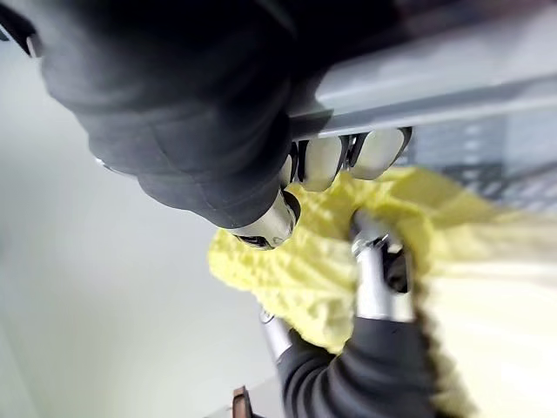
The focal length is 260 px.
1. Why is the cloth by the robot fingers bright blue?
It isn't blue; the cloth by the fingers is yellow.
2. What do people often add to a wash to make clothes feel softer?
Fabric softener
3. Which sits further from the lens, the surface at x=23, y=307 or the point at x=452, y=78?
The surface at x=23, y=307.
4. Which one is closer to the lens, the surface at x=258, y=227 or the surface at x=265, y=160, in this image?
The surface at x=265, y=160, I think.
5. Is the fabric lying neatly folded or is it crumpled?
Crumpled
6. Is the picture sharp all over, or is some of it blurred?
Some of it is blurred, especially toward the right side, which also looks washed out.
